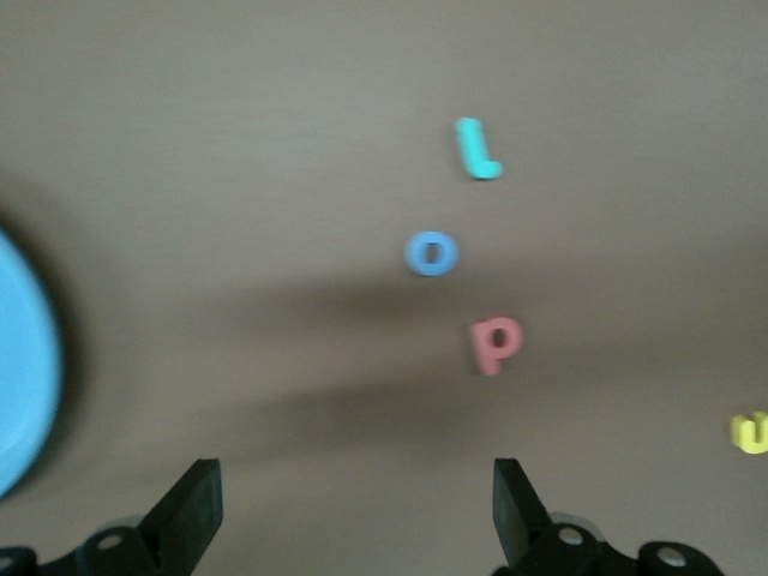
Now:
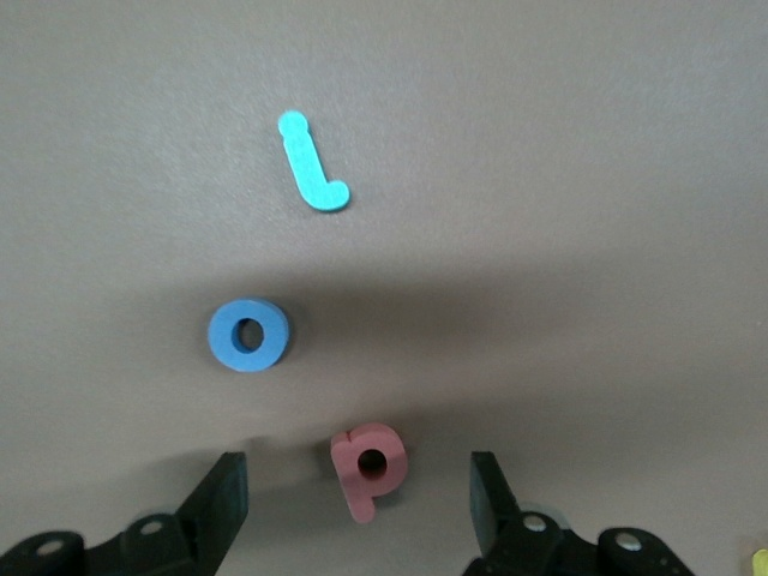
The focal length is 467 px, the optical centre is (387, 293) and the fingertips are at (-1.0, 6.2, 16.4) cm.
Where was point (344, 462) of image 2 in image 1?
[478, 335]
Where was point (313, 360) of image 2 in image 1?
[467, 272]
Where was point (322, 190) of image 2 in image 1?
[483, 166]
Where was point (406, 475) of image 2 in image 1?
[522, 347]
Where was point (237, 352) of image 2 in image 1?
[422, 263]
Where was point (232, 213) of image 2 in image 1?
[421, 176]
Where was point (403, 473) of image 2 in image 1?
[520, 345]
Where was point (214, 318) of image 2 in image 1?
[409, 241]
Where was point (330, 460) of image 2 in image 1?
[468, 332]
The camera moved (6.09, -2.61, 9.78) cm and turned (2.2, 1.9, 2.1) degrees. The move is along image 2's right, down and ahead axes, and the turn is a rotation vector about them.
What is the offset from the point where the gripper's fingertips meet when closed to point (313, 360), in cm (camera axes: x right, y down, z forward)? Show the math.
In image 1: (467, 272)
Lens distortion: small
Without the rotation = (467, 272) rotated by (-2.2, -1.9, -2.1) degrees = (451, 287)
Shift in x = 451 - 313 = 138 px
Pixels from centre = 451 - 387 = 64 px
Depth = (focal length · move right - pixels from centre · move ahead) / shift = (467 · 6.09 - 64 · 9.78) / 138 = (2844.03 - 625.92) / 138 = 2218.11 / 138 = 16.1 cm
Right of the camera = (x - centre x) · depth / focal length = (313 - 387) · 16.1 / 467 = -2.6 cm
Down from the camera = (y - centre y) · depth / focal length = (360 - 293) · 16.1 / 467 = 2.3 cm
Offset = (right, down, depth) - fingertips = (-2.6, 2.3, 16.1) - (-1.0, 6.2, 16.4) = (-1.6, -3.9, -0.3) cm
Between the fingers? no
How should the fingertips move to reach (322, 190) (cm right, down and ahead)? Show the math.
In image 1: (483, 166)
Lens distortion: small
Without the rotation = (483, 166) rotated by (-2.2, -1.9, -2.1) degrees = (462, 183)
Shift in x = 462 - 322 = 140 px
Pixels from centre = 462 - 387 = 75 px
Depth = (focal length · move right - pixels from centre · move ahead) / shift = (467 · 6.09 - 75 · 9.78) / 140 = (2844.03 - 733.5) / 140 = 2110.53 / 140 = 15.1 cm
Right of the camera = (x - centre x) · depth / focal length = (322 - 387) · 15.1 / 467 = -2.1 cm
Down from the camera = (y - centre y) · depth / focal length = (190 - 293) · 15.1 / 467 = -3.3 cm
Offset = (right, down, depth) - fingertips = (-2.1, -3.3, 15.1) - (-1.0, 6.2, 16.4) = (-1.1, -9.5, -1.3) cm
Between the fingers? no
